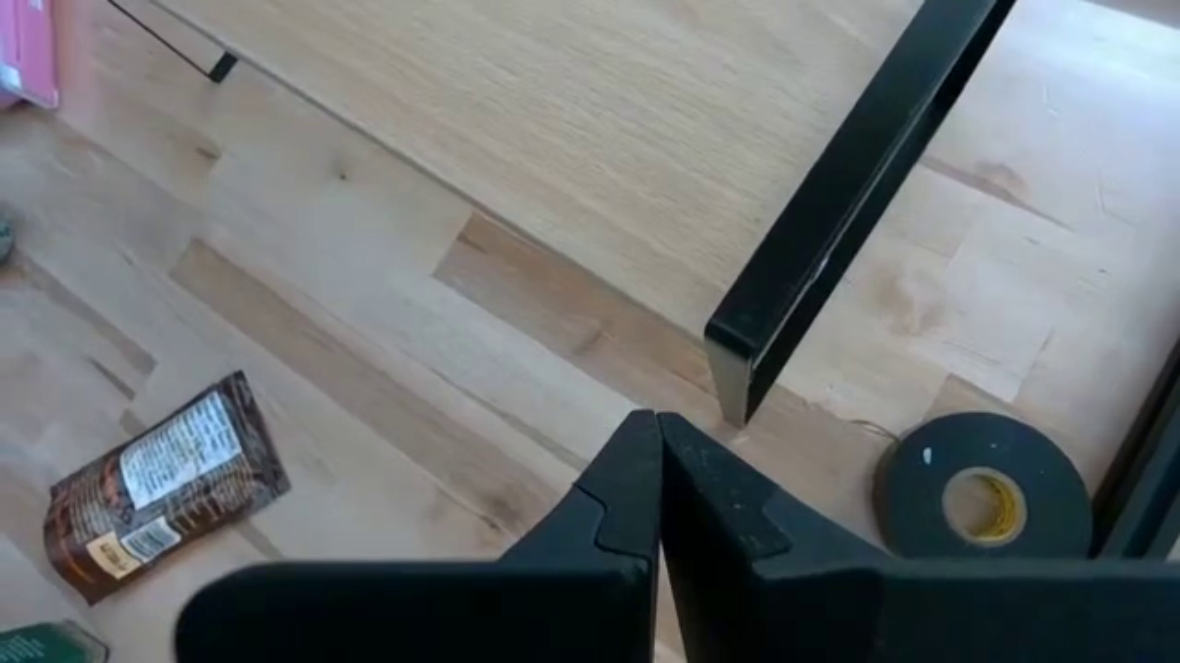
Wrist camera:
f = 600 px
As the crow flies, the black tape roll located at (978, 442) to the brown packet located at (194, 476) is 395 millimetres.
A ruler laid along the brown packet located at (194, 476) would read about 130 millimetres.
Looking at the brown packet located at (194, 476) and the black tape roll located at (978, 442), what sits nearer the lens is the black tape roll.
